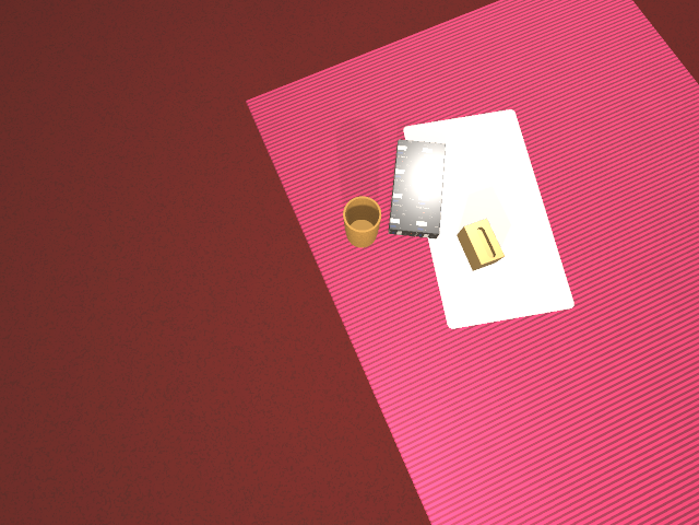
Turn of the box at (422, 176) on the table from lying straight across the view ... 83°
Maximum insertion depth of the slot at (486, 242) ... 1.3 cm
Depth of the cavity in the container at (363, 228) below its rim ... 10.6 cm
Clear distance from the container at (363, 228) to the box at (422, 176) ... 2.1 cm
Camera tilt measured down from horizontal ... 76°
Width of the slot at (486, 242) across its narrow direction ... 1.5 cm
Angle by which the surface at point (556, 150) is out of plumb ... 90°
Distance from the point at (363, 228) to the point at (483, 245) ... 24.0 cm
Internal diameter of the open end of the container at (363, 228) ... 6.2 cm
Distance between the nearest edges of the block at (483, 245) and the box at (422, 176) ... 4.1 cm
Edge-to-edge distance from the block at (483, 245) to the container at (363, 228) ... 16.3 cm
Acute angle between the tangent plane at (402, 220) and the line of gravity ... 90°
